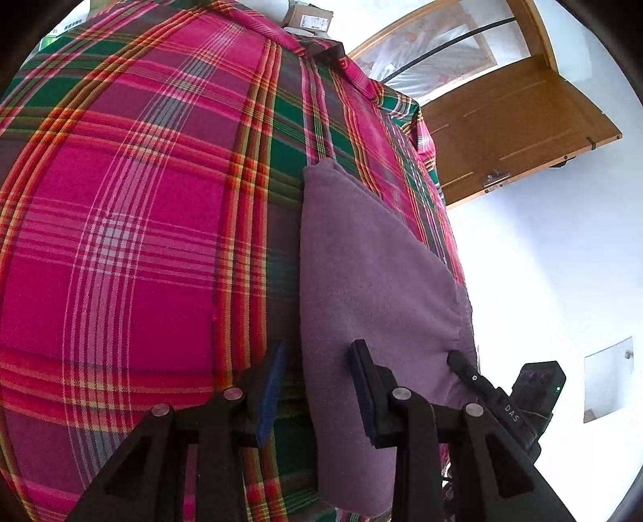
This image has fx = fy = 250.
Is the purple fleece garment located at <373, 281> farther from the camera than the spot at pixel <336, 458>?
Yes.
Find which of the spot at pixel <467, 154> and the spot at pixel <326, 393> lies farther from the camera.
The spot at pixel <467, 154>.
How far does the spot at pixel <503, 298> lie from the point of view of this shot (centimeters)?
115.2 cm.
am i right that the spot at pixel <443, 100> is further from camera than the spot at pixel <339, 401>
Yes.
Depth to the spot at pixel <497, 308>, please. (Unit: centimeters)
117.5 cm.
